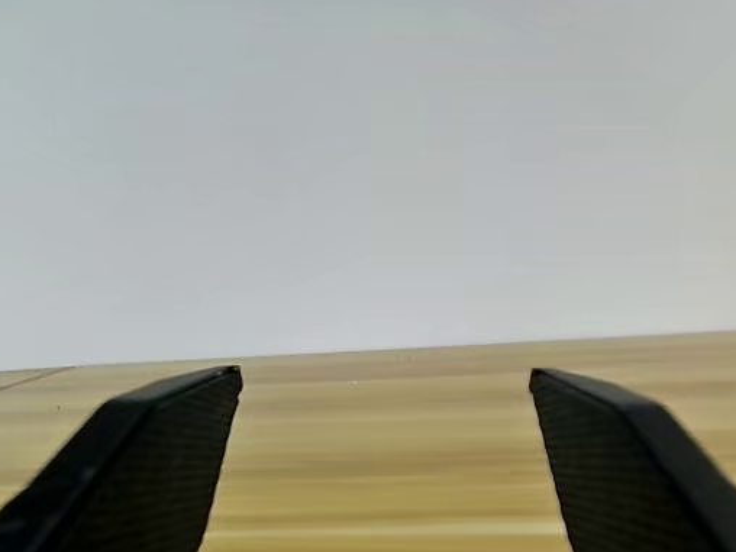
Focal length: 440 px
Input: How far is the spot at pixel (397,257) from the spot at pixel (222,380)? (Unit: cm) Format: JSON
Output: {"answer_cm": 50.7}
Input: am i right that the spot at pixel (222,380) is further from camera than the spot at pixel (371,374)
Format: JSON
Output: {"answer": false}
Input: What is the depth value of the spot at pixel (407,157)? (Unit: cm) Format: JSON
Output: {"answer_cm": 57.4}
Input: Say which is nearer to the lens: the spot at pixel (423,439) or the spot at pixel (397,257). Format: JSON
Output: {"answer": "spot at pixel (423,439)"}
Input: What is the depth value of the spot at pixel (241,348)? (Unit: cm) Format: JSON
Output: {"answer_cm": 63.4}
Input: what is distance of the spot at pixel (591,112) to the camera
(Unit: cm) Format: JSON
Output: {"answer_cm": 55.4}
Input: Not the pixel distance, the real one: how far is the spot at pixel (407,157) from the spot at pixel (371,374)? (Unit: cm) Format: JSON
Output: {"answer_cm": 27.9}
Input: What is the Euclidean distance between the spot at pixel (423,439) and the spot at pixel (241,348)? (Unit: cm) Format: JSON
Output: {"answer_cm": 36.0}
